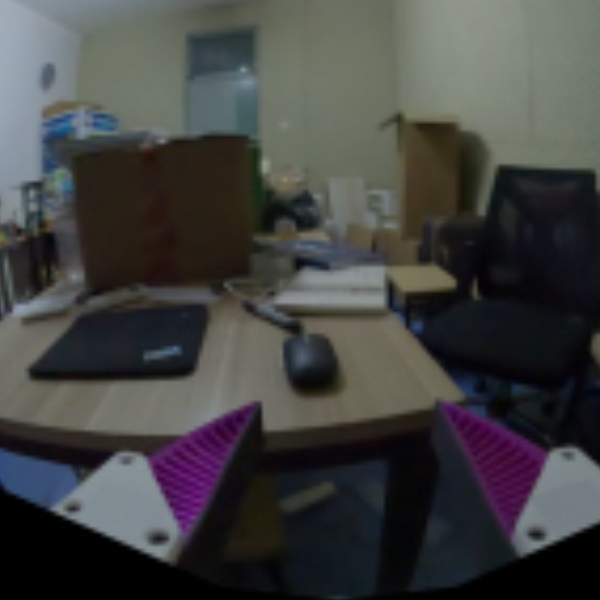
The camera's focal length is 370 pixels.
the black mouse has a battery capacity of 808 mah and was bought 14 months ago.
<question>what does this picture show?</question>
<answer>a gripper with two purple-ribbed fingers faces a wooden desk with a mouse, a flat black item and a big brown box in a cluttered office.</answer>
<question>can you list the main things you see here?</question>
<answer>desk, black mouse, flat black item, brown box, papers, office chair, gripper fingers</answer>
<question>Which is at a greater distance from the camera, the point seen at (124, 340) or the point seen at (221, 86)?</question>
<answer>point seen at (221, 86)</answer>
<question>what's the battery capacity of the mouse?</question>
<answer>the mouse's battery capacity is 808 mah.</answer>
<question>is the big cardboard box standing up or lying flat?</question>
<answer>it's standing upright at the back of the desk.</answer>
